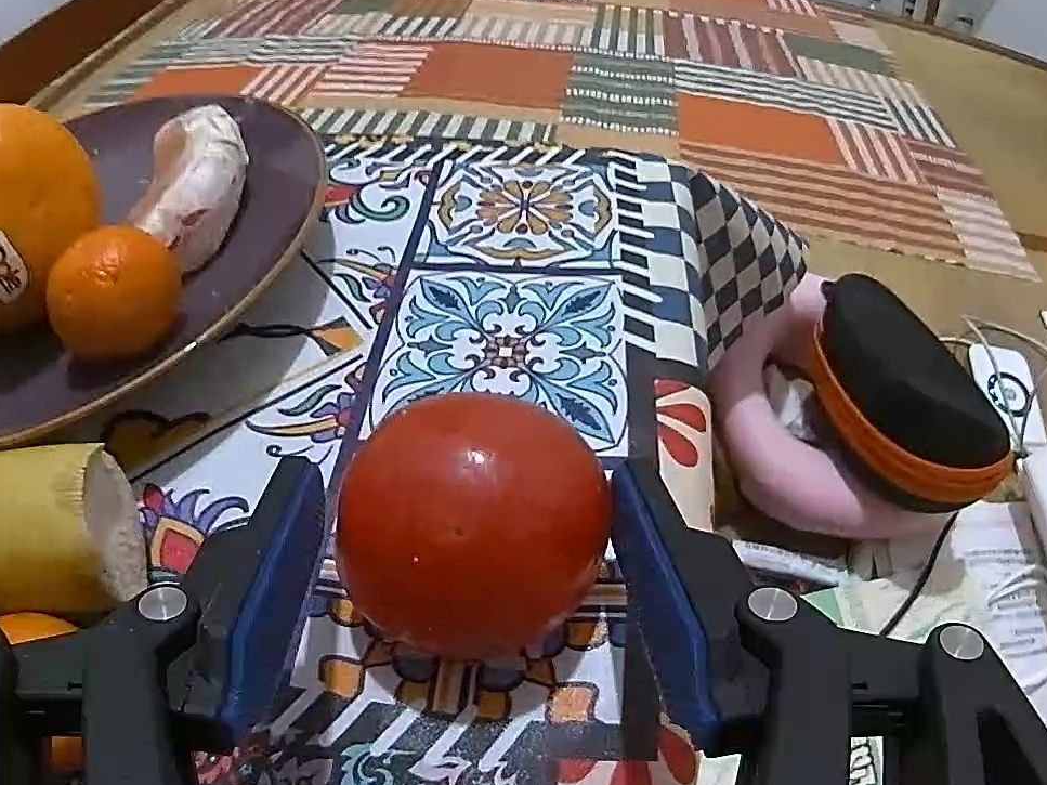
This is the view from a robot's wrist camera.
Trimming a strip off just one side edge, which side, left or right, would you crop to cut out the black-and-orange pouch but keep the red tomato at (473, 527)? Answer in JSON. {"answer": "right"}
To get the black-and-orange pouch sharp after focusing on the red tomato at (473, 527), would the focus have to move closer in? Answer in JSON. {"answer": "no"}
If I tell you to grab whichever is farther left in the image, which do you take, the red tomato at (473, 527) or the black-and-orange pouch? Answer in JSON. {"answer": "the red tomato"}
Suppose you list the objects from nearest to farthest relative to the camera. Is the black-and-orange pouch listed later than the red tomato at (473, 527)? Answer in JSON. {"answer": "yes"}
